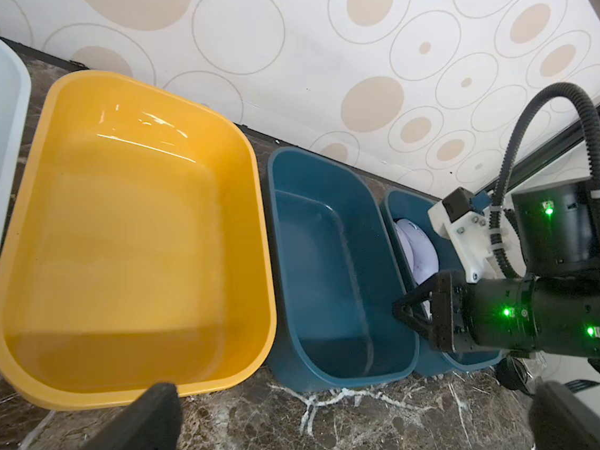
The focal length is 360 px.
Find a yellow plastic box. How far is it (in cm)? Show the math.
Position in the image: (123, 236)
Endpoints: (105, 407), (193, 102)
Span in pixels = sqrt((193 - 105)^2 + (407 - 102)^2) = 317 px
Actual span: about 24.9 cm
Depth = focal length * actual span / span in pixels = 360 * 24.9 / 317 = 28.3 cm
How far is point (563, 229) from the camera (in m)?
0.24
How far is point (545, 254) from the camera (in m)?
0.26
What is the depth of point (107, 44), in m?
0.38
